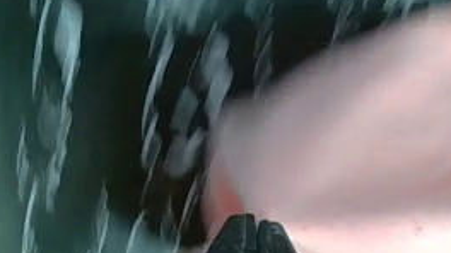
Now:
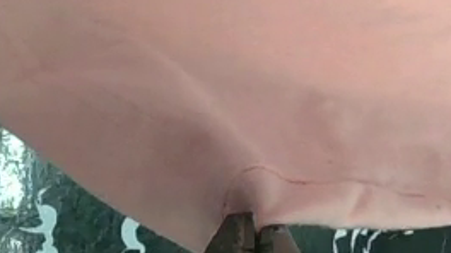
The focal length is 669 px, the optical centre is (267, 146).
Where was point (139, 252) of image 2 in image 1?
out of view
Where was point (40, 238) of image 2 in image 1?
out of view
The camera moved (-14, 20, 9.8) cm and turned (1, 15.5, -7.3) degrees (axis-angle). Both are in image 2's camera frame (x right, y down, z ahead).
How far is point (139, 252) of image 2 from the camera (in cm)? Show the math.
Same point in image 1: out of view, so can't triangulate
Depth ≈ 25.8 cm
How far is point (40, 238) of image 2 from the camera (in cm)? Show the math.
Same point in image 1: out of view, so can't triangulate
Depth ≈ 23.6 cm
